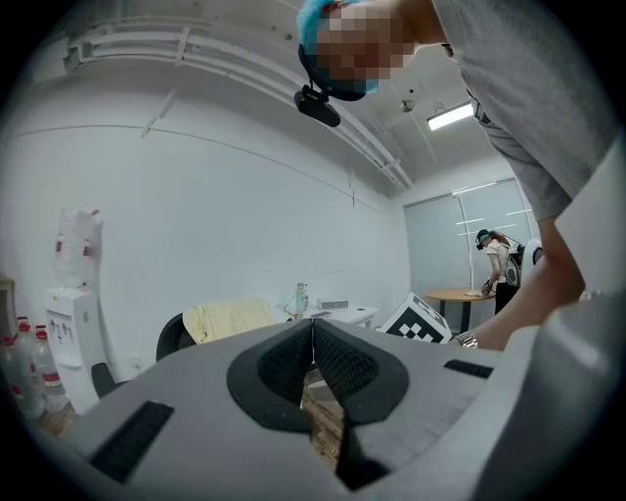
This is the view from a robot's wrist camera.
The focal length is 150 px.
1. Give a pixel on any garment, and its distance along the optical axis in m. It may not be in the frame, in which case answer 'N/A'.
(230, 318), 0.24m
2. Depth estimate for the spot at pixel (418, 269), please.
About 2.27m
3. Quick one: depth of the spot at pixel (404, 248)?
About 2.49m
